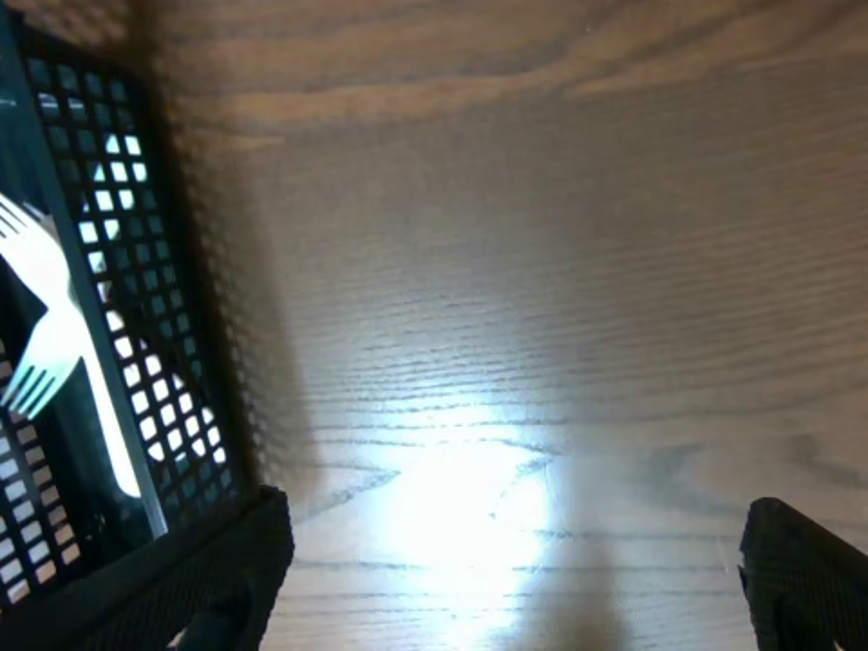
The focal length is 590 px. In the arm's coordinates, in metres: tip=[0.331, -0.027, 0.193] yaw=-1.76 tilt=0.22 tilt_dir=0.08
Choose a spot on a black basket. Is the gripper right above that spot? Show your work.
Black basket: at (49, 123)
Going straight down, the gripper lands at: (538, 306)
Gap right in the picture ≈ -0.189 m
Gap up in the picture ≈ 0.081 m
Picture right, in the arm's axes = (cos(yaw), sin(yaw)) = (cos(-1.76), sin(-1.76)) = (-0.188, -0.982)
Picture up, in the arm's axes = (-sin(yaw), cos(yaw)) = (0.982, -0.188)
Move = gap right · picture right + gap up · picture up = -0.189 · (-0.188, -0.982) + 0.081 · (0.982, -0.188) = (0.115, 0.170) m
Goal = tip + move = (0.331, -0.027) + (0.115, 0.170) = (0.446, 0.143) m
Length of the move = √(0.115² + 0.170²) = 0.205 m
Lined up (within 0.02 m)? 0.205 ≥ 0.02, so no
